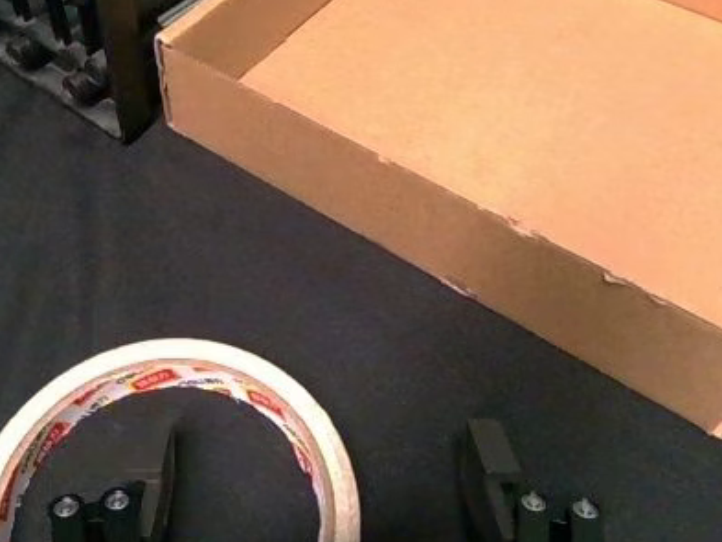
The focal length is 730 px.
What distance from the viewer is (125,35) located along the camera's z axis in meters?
0.218

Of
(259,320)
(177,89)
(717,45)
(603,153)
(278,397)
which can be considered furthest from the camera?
(717,45)

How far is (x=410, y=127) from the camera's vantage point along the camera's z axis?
0.869 ft

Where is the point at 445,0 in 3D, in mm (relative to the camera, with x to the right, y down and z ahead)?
(37, -119, 315)

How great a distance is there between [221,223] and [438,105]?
0.319 ft

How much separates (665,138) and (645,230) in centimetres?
4.8

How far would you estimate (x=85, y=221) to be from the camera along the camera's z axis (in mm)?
227

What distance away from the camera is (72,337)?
0.202 metres

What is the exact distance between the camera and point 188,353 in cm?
19.3

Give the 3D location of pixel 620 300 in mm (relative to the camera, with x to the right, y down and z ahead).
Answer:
(65, 7, 189)

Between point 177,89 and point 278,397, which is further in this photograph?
point 177,89

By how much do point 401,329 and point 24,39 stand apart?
6.89 inches

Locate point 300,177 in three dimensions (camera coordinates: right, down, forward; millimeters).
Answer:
(-20, -30, 231)

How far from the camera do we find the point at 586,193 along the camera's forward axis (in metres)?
0.252

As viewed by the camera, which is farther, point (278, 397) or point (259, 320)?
point (259, 320)

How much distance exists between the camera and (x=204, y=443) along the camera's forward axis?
0.188m

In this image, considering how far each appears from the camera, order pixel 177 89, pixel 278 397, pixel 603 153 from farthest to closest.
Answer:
pixel 603 153, pixel 177 89, pixel 278 397

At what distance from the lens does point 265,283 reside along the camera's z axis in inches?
8.62

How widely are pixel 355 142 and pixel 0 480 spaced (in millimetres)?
126

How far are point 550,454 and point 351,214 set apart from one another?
0.090m

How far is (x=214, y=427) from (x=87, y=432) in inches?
1.31

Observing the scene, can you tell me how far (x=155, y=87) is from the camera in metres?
0.248

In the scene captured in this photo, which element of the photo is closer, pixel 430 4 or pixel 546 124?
pixel 546 124
